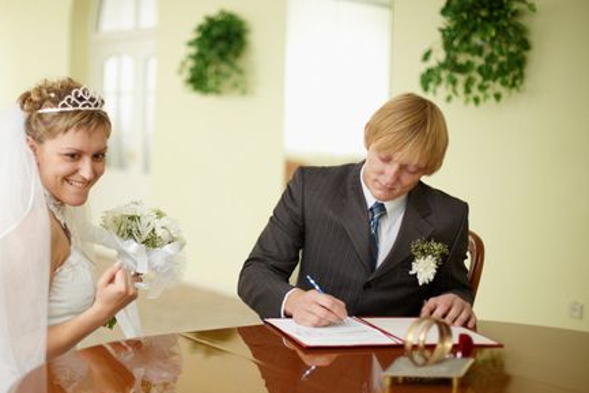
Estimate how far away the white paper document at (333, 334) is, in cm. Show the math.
Edge pixels: (264, 320), (402, 342)
True span ≈ 35.1 cm
Span in pixels = sqrt((402 - 264)^2 + (342 - 320)^2) = 140 px
Focal length ≈ 810 px
Depth = focal length * true span / span in pixels = 810 * 35.1 / 140 = 203.1 cm
